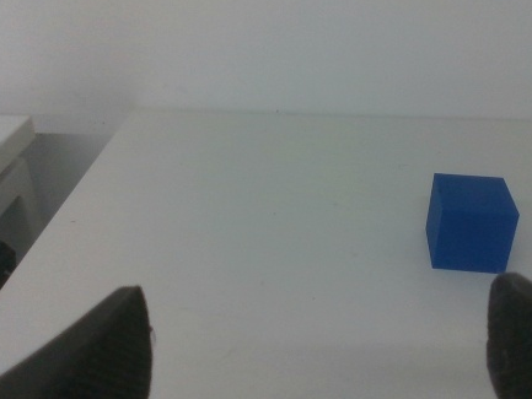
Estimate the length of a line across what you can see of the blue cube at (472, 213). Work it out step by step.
True size ≈ 6.7 cm
Edges: (468, 271), (476, 176)
Apparent size = √((476 - 468)² + (271 - 176)²) = 95 px
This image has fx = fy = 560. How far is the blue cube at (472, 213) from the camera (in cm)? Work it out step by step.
Depth = focal length × true size / apparent size = 560 × 6.7 / 95 = 39.5 cm
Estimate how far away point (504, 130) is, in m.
0.607
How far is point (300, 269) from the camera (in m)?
0.393
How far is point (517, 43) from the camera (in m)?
0.586
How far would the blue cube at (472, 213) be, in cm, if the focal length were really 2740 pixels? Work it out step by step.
Depth = focal length × true size / apparent size = 2740 × 6.7 / 95 = 193.2 cm
